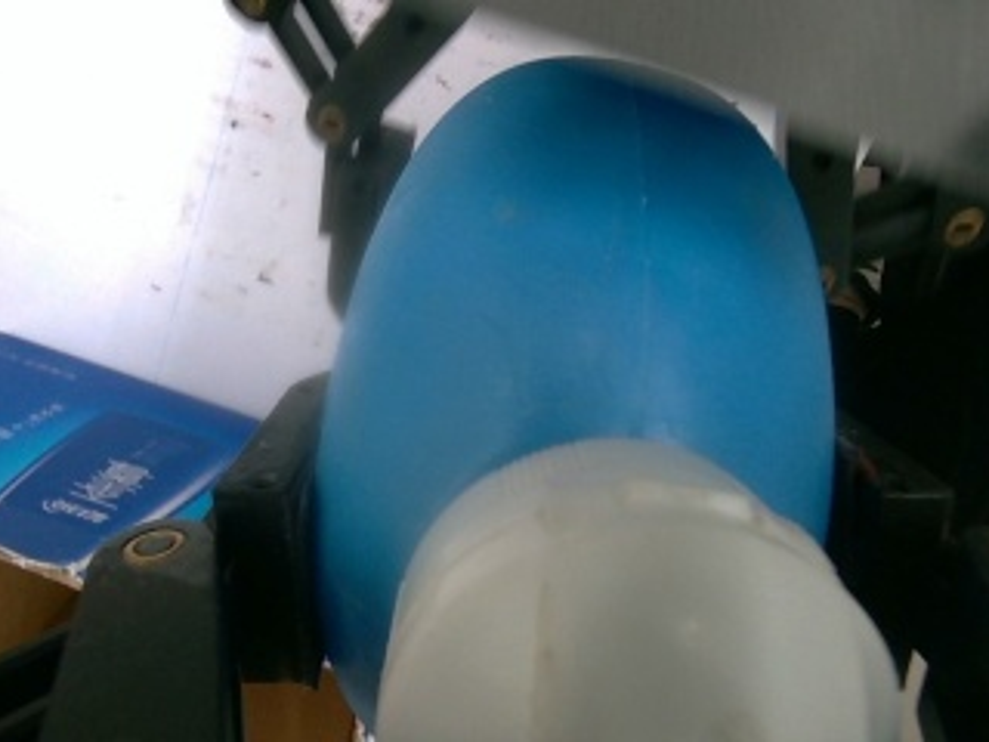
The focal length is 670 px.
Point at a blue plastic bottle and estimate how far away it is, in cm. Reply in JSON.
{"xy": [588, 304], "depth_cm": 6.9}
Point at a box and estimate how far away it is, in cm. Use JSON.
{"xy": [4, 452], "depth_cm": 25.9}
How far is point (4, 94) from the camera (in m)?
0.33
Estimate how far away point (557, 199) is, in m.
0.07
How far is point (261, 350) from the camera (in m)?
0.36
